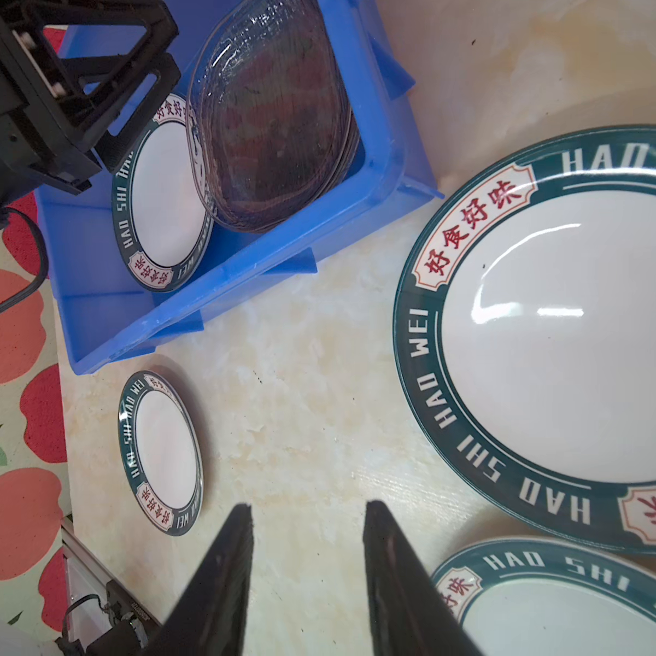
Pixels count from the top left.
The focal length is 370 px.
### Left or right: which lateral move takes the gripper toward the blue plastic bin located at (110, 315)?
Left.

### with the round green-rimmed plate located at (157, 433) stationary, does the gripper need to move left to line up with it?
Yep.

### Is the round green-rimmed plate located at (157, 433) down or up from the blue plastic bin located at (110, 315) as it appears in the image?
Down.

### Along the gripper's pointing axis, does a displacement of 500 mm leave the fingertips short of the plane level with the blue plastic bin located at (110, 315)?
Nope.

